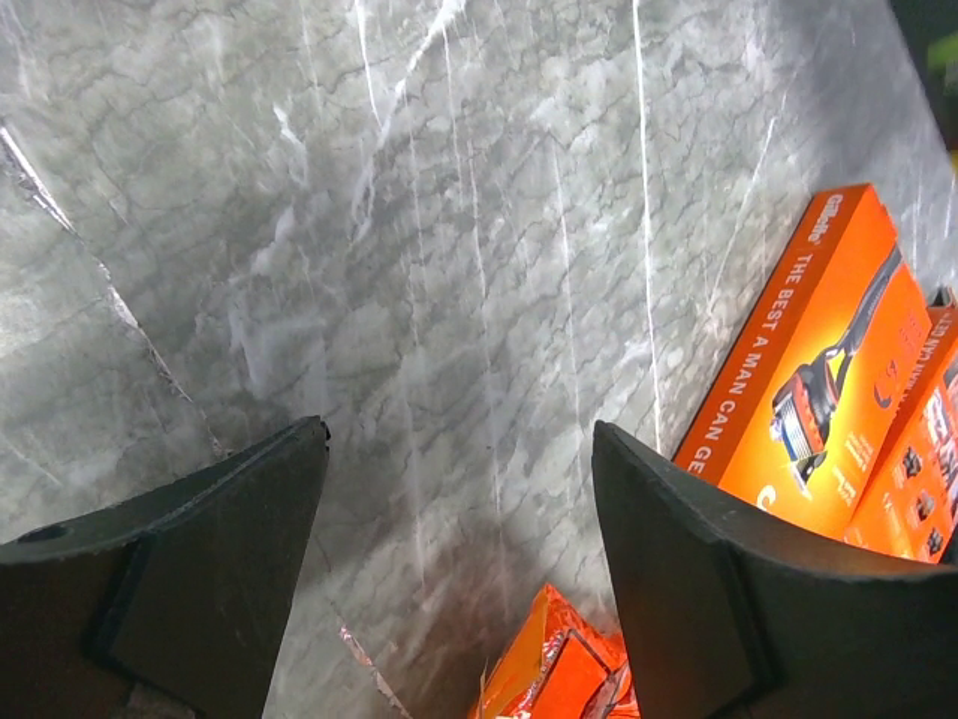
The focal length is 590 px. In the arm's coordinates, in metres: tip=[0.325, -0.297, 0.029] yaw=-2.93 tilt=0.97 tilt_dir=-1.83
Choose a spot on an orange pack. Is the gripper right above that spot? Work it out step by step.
Orange pack: pixel (794, 420)
Spot straight below the gripper: (412, 420)
Gap right in the image ≈ 0.162 m
Gap up in the image ≈ -0.009 m
Image right, in the arm's axes = (cos(yaw), sin(yaw)) = (cos(-2.93), sin(-2.93)) = (-0.978, -0.210)
Image up, in the arm's axes = (-sin(yaw), cos(yaw)) = (0.210, -0.978)
Move = gap right × image right + gap up × image up = 0.162 × (-0.978, -0.210) + (-0.009) × (0.210, -0.978) = (-0.160, -0.025) m
Target = tip + move = (0.325, -0.297) + (-0.160, -0.025) = (0.165, -0.322) m
Distance to move = √((-0.160)² + (-0.025)²) = 0.162 m
Lined up (within 0.02 m)? 0.162 ≥ 0.02, so no
